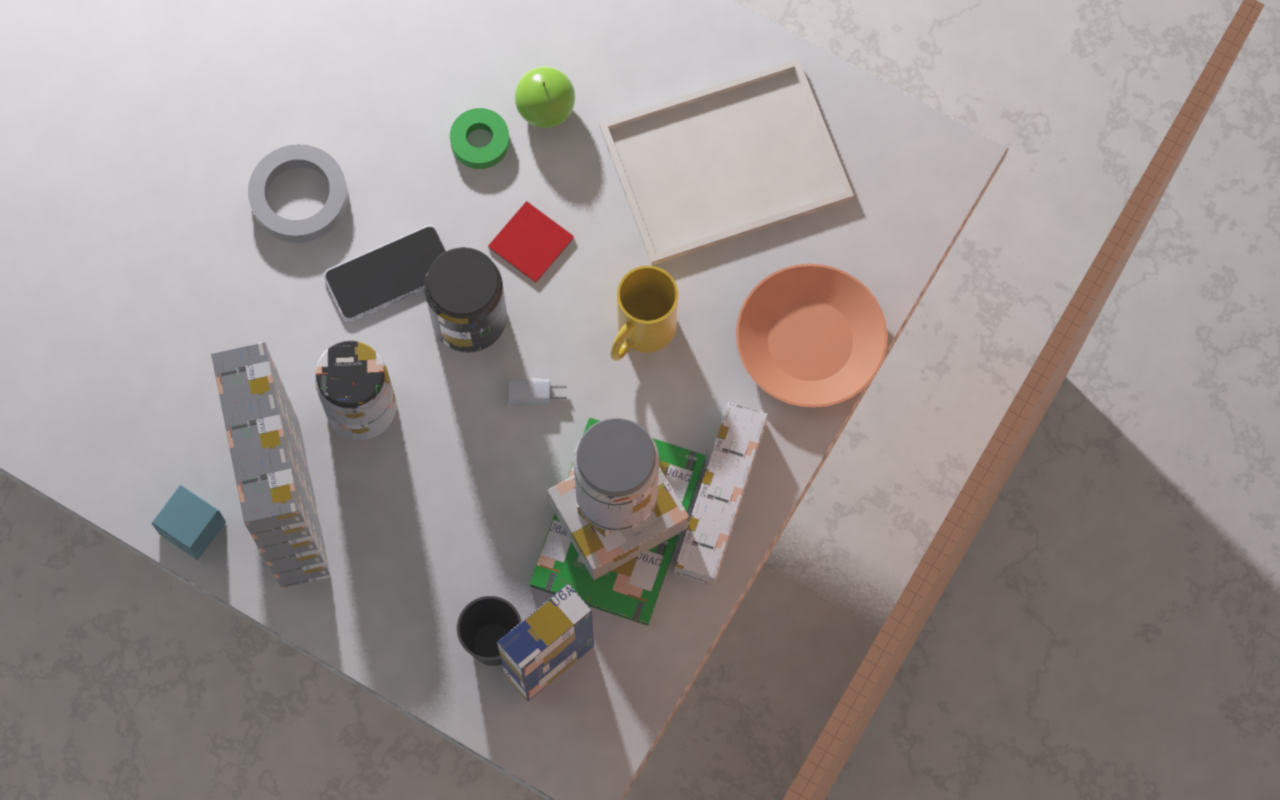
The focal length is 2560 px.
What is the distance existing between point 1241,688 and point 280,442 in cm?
149.3

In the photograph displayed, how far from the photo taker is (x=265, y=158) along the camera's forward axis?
2.99 metres

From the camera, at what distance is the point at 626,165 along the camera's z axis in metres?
3.01

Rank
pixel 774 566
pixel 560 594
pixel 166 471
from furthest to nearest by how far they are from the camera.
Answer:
pixel 774 566 → pixel 166 471 → pixel 560 594

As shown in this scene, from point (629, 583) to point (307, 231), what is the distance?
557mm

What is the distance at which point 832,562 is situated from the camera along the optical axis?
11.510 ft

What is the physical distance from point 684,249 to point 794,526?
26.55 inches

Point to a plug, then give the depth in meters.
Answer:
[531,392], 2.911 meters

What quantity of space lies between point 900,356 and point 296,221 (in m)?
1.00

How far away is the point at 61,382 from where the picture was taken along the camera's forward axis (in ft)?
9.62

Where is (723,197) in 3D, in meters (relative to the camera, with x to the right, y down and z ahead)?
(0.098, -0.237, 2.999)

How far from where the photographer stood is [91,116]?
3.03 m

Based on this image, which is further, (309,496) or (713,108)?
(713,108)

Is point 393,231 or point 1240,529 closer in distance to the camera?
point 393,231

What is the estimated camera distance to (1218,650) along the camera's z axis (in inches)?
136.78

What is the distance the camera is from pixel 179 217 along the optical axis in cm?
299.2

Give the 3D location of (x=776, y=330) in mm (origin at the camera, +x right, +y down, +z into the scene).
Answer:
(157, -80, 2949)

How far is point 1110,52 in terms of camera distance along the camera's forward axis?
3.74 m
